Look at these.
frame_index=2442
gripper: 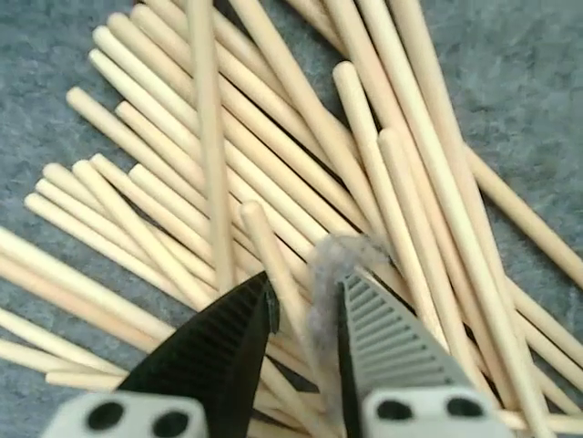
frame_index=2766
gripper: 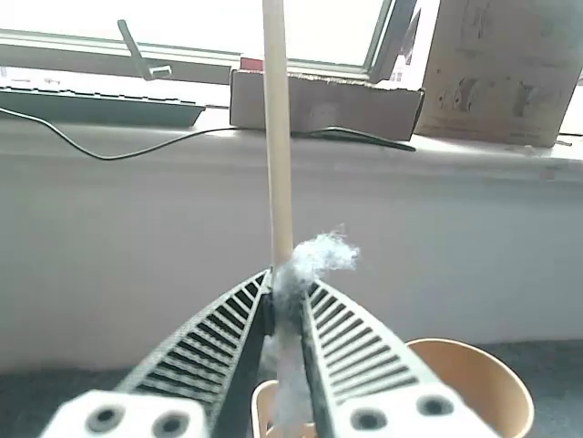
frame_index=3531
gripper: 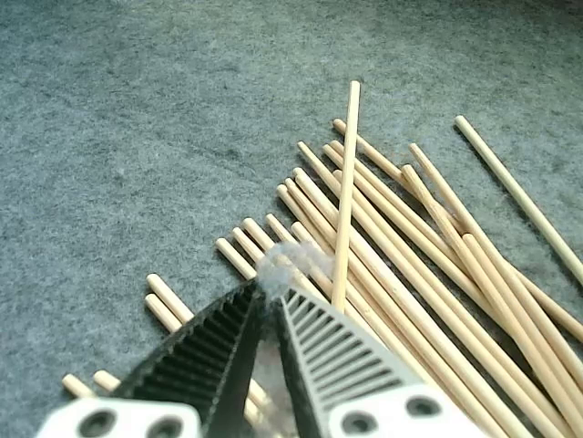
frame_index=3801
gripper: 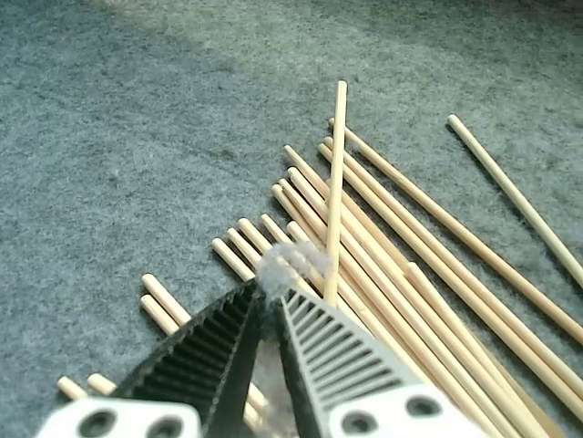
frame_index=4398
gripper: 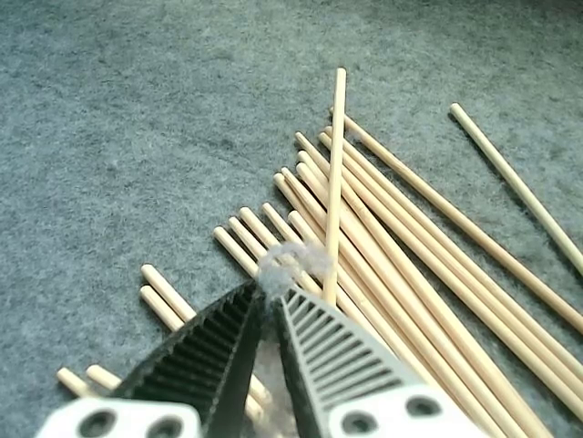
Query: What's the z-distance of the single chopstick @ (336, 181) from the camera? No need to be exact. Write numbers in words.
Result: Nineteen centimetres.
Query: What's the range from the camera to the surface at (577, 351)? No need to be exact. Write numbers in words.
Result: Seventeen centimetres.
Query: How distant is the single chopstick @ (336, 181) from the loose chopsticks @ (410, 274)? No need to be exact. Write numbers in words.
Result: Five centimetres.
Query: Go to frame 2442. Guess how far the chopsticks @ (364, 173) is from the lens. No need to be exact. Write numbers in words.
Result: Eleven centimetres.
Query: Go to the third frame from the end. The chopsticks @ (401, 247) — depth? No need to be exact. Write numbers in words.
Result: Nineteen centimetres.
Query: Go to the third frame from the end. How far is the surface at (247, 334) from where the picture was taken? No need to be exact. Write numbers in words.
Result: Eleven centimetres.
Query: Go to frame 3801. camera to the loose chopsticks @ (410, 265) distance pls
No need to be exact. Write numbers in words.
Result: Nineteen centimetres.
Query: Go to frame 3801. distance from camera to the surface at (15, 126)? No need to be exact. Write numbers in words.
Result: Twenty-three centimetres.
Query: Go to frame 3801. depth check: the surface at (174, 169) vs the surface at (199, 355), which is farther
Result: The surface at (174, 169).
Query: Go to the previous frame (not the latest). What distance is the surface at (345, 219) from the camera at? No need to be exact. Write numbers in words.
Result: Twenty centimetres.
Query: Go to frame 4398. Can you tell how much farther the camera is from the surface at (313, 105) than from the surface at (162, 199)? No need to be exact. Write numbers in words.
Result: Three centimetres.
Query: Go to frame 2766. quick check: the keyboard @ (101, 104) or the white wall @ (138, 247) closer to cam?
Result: The keyboard.
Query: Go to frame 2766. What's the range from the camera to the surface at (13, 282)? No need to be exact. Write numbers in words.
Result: Forty-two centimetres.
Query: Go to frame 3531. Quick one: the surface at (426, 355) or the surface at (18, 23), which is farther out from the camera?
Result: The surface at (18, 23).
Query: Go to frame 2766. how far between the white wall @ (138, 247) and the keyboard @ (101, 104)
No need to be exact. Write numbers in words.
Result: Fifteen centimetres.
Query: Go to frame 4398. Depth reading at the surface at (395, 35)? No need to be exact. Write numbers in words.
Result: Twenty-seven centimetres.
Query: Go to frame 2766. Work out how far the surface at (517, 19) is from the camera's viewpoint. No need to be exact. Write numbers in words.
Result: Forty-four centimetres.
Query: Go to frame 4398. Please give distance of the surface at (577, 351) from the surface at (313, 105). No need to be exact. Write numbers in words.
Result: Seventeen centimetres.
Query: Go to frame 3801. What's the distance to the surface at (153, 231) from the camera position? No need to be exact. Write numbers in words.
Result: Twenty centimetres.
